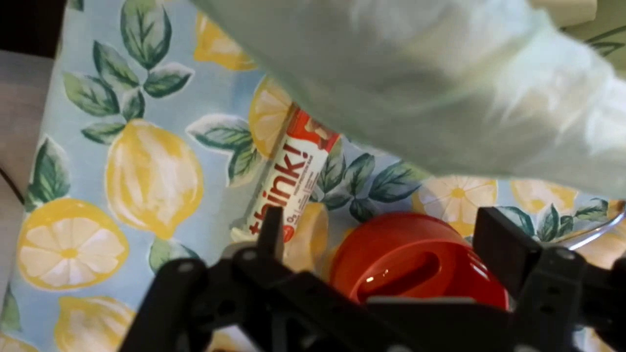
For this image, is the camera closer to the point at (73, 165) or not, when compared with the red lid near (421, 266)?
Yes
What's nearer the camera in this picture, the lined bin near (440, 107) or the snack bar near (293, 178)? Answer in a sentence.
Between the lined bin near (440, 107) and the snack bar near (293, 178), the one closer to the camera is the lined bin.
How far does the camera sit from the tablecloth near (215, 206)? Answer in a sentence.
The tablecloth near (215, 206) has a depth from the camera of 0.280 m.
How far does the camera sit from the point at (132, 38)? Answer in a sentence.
The point at (132, 38) lies at roughly 0.246 m from the camera.
